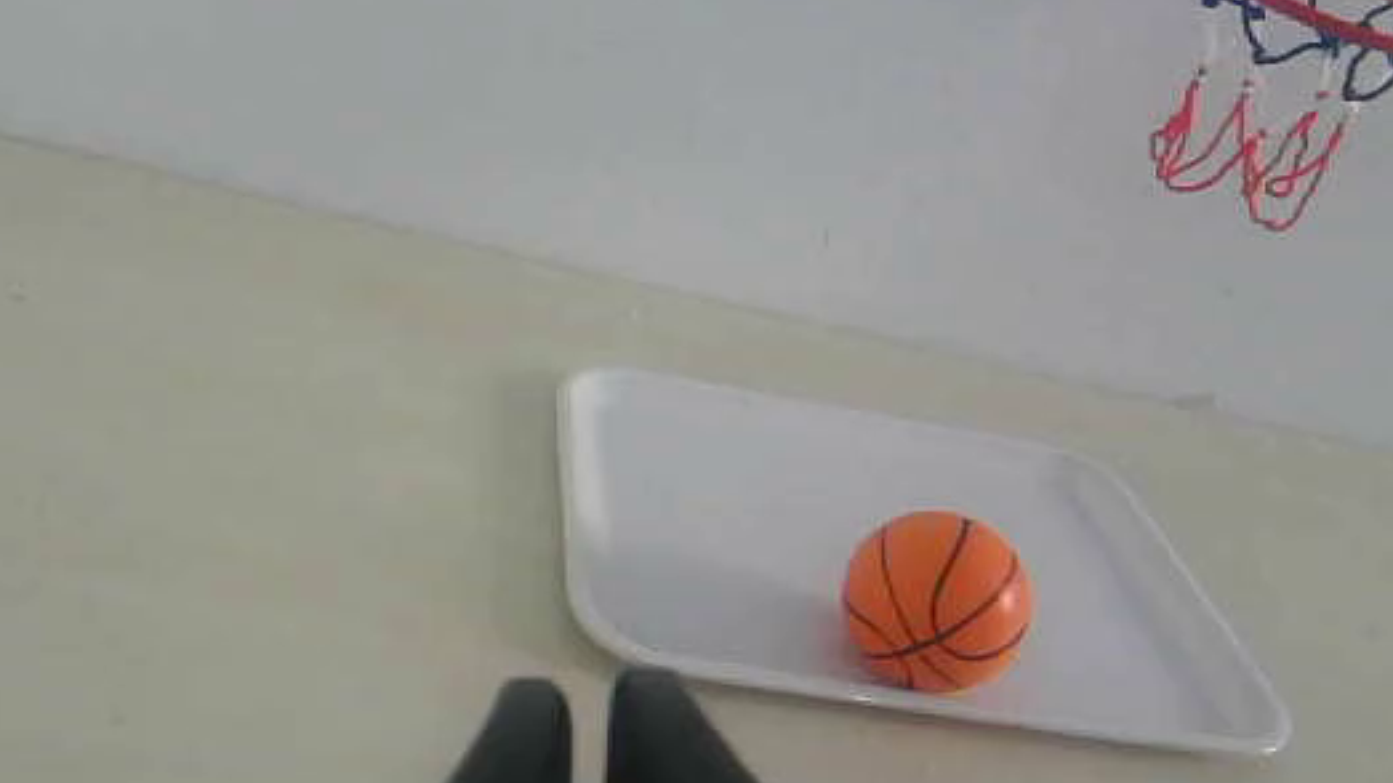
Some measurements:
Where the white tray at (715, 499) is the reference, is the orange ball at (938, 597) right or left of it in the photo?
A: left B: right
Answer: B
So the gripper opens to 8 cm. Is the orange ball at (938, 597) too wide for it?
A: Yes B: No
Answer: B
